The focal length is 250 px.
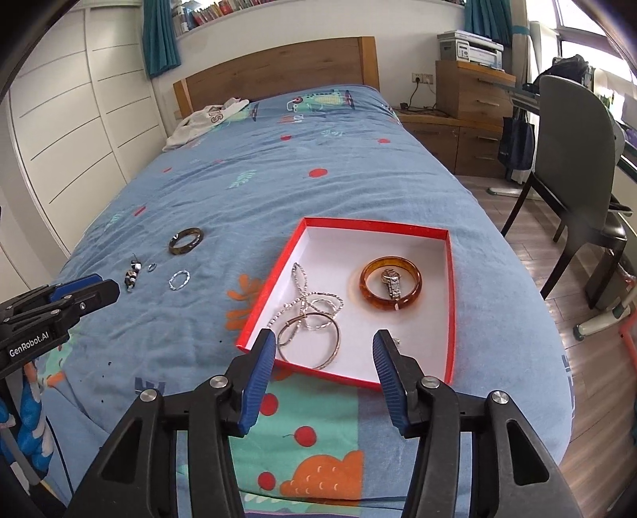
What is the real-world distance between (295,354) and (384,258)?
0.16 metres

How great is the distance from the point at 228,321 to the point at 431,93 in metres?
2.05

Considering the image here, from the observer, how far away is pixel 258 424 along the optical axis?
196 mm

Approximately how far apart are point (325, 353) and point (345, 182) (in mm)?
353

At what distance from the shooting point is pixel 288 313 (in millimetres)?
288

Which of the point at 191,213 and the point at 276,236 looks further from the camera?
the point at 191,213

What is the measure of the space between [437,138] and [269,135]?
1121 millimetres

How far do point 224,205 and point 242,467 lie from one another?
0.48 m

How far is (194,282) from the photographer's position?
0.34 m

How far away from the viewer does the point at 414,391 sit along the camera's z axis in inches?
2.73

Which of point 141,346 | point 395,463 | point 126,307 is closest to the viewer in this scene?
point 395,463

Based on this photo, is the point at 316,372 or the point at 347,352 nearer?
the point at 316,372

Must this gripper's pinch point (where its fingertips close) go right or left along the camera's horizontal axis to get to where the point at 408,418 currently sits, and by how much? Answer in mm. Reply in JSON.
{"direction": "right", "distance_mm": 24}

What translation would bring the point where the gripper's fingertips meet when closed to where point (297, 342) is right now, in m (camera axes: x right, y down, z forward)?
(-0.031, 0.041, 0.133)

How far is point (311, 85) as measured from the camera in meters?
1.37

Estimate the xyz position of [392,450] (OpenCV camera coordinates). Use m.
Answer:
(0.058, 0.151, 0.163)

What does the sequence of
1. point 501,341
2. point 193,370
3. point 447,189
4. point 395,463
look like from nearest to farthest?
point 395,463, point 501,341, point 193,370, point 447,189

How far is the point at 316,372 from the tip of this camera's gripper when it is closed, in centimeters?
9.7

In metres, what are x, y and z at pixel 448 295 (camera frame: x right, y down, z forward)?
(0.137, 0.026, 0.246)

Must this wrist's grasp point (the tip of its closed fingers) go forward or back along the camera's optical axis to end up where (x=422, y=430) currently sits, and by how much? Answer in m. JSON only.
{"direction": "back", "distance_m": 0.070}

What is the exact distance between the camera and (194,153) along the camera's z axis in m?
0.92

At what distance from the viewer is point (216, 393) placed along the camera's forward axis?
0.215 ft

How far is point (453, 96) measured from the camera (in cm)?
115.8

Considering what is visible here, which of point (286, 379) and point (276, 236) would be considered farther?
point (276, 236)

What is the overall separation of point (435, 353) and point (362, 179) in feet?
1.24

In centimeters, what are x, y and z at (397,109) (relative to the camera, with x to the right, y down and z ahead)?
(52.0, -114.7, 140.2)

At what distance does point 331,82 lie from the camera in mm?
1356
